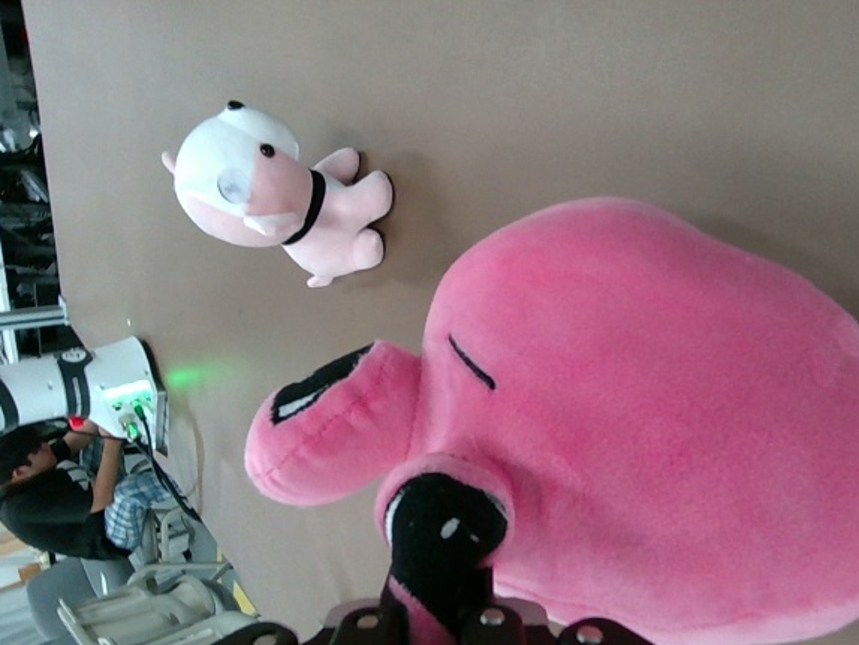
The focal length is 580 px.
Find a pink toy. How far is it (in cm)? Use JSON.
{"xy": [244, 186], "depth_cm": 44.2}
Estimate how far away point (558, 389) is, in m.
0.162
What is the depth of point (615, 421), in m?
0.160
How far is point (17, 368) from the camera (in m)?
1.000
